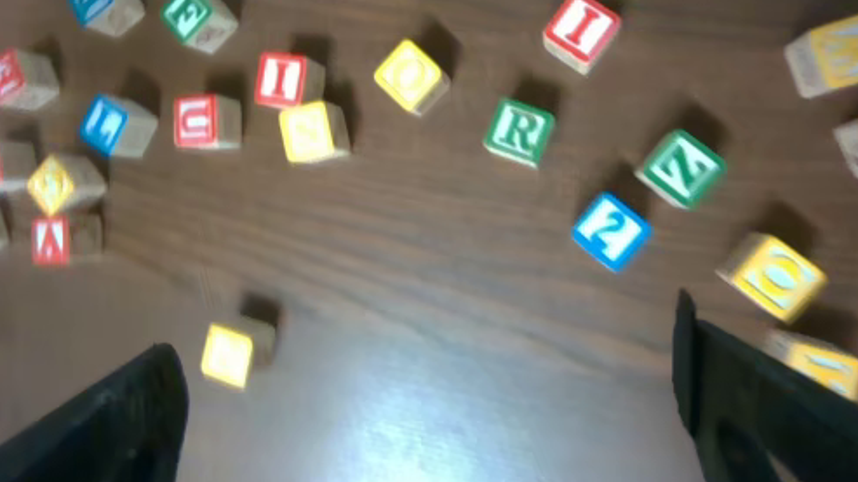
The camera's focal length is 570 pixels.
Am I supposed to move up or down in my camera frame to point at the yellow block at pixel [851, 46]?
Go up.
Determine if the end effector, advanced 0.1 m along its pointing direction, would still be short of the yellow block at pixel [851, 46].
yes
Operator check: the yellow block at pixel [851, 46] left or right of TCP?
Pretty sure it's right.
